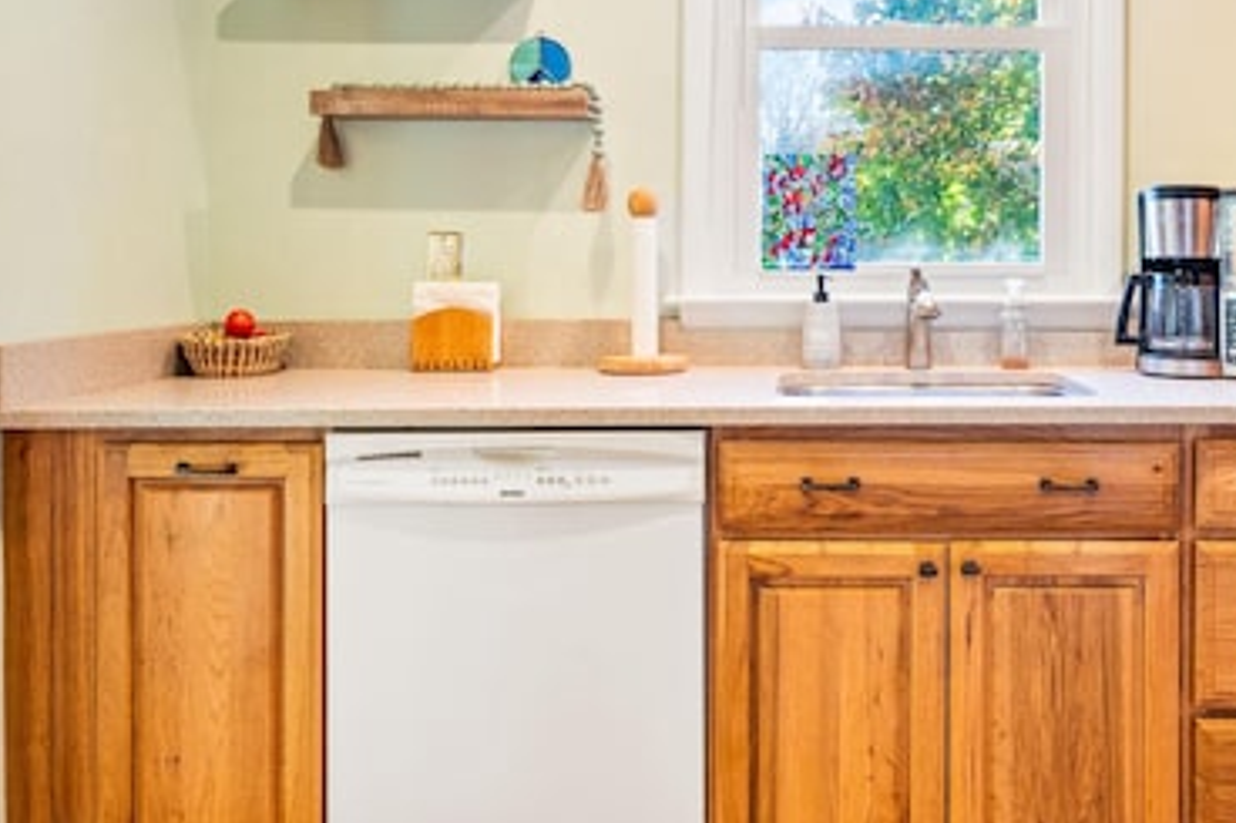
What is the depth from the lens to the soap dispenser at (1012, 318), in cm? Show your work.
Opposite edges: (1011, 278), (1015, 369)
True size parallel to the image plane ≈ 19.4 cm
Size in the image = √((1015 − 1011)² + (369 − 278)²) = 91 px
Focal length ≈ 1330 px
Distance = focal length × true size ÷ size in the image = 1330 × 19.4 ÷ 91 = 283.5 cm
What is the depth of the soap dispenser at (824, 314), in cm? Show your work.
Opposite edges: (821, 271), (821, 369)
True size parallel to the image plane ≈ 20.7 cm
Size in the image = 369 − 271 = 98 px
Distance = focal length × true size ÷ size in the image = 1330 × 20.7 ÷ 98 = 280.9 cm
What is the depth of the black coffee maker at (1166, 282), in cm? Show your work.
Opposite edges: (1168, 185), (1166, 377)
True size parallel to the image plane ≈ 38.6 cm
Size in the image = √((1168 − 1166)² + (377 − 185)²) = 192 px
Distance = focal length × true size ÷ size in the image = 1330 × 38.6 ÷ 192 = 267.4 cm
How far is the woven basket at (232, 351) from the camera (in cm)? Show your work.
Opposite edges: (176, 351), (290, 351)
True size parallel to the image plane ≈ 22.9 cm
Size in the image = 290 − 176 = 114 px
Distance = focal length × true size ÷ size in the image = 1330 × 22.9 ÷ 114 = 267.2 cm
